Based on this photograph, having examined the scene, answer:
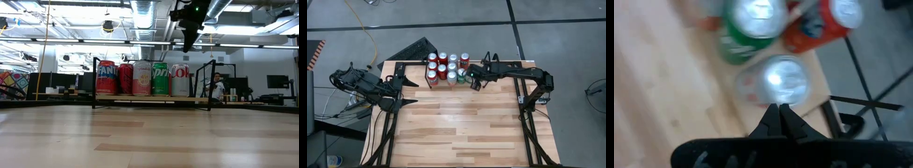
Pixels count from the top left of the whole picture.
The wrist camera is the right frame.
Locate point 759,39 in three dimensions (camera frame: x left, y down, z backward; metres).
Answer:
(0.006, -0.045, -0.151)

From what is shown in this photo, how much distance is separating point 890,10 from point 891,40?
1.411ft

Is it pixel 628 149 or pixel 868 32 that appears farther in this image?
pixel 868 32

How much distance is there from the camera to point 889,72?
1.960 m

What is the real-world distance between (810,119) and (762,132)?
320mm

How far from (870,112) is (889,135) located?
0.440 m

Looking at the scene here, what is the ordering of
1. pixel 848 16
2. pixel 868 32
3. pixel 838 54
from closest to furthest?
pixel 848 16
pixel 838 54
pixel 868 32

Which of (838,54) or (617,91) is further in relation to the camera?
(838,54)

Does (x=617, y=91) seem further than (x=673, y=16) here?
No

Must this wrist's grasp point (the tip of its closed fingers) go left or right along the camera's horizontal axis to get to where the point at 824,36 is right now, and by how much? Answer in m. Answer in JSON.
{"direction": "right", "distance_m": 0.081}

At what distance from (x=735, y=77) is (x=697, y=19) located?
0.127 metres

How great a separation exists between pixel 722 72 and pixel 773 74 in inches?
5.41

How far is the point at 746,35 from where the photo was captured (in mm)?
146

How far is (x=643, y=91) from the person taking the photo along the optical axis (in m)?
0.239

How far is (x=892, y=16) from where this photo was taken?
2087 mm

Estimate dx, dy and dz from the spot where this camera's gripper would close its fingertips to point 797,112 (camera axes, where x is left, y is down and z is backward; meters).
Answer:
(-0.059, 0.040, -0.218)

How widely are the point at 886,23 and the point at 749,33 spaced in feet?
8.580

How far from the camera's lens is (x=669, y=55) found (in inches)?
10.15

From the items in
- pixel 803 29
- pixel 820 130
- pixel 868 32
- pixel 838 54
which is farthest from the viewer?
pixel 868 32

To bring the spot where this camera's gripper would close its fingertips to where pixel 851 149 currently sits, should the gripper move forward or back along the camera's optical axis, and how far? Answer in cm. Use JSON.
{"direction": "back", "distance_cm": 7.3}

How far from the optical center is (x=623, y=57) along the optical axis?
0.762 feet

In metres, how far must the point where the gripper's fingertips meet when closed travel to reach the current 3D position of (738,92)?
0.166

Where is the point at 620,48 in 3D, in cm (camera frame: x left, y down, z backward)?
(22.4, -5.8, -23.2)

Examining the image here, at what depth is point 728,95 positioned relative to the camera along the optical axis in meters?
0.291

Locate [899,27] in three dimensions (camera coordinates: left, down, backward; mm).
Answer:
(-1923, -826, -2140)

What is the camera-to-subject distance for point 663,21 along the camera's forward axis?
10.17 inches

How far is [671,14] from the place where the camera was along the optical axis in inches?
10.38
